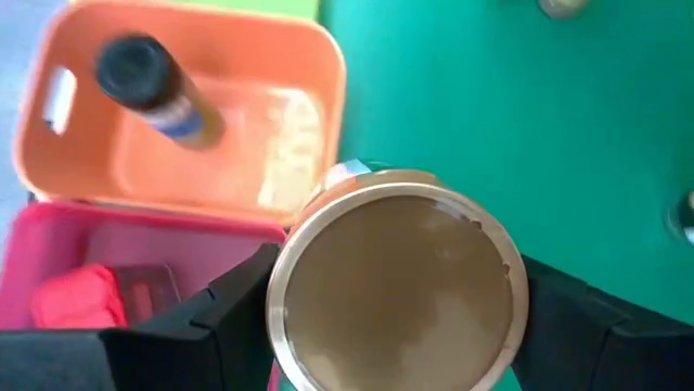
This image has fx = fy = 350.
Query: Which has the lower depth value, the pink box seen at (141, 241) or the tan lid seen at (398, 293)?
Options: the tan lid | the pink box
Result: the tan lid
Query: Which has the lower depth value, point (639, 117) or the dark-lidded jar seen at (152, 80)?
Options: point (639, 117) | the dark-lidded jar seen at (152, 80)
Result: the dark-lidded jar seen at (152, 80)
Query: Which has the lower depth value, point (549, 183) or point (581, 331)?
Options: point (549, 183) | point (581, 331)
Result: point (581, 331)
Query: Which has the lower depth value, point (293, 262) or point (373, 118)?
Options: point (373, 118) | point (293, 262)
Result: point (293, 262)
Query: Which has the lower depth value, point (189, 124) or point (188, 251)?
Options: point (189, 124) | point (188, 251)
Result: point (189, 124)
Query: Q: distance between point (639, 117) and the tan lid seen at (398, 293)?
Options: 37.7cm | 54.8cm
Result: 37.7cm
